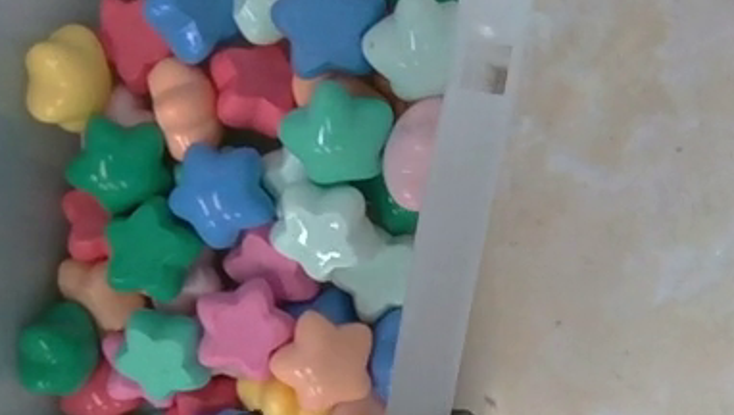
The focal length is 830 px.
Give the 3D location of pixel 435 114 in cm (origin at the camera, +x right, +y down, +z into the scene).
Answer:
(1.4, -1.9, 17.4)

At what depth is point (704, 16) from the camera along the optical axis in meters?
0.189

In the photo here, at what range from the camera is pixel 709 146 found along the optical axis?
0.191 m

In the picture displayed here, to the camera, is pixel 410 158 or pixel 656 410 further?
pixel 656 410

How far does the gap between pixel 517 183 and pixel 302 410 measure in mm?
75

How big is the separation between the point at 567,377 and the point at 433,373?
3.25 inches

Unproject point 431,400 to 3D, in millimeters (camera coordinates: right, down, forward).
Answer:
(10, 31, 132)

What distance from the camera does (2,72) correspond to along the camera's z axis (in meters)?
0.190

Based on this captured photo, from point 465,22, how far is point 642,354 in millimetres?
110

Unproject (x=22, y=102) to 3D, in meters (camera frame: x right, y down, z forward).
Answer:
(-0.079, -0.024, 0.196)

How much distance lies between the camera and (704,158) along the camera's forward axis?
0.191 meters

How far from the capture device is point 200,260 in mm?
201

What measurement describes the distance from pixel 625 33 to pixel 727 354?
0.258 ft

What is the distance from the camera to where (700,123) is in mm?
191

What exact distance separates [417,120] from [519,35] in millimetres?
52

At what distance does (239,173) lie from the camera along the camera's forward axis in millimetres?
189

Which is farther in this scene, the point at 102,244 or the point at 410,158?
the point at 102,244

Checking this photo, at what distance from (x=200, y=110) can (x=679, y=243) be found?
0.378 feet

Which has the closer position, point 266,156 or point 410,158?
point 410,158

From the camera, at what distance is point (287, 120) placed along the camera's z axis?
18.1 centimetres

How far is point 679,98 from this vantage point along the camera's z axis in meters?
0.191
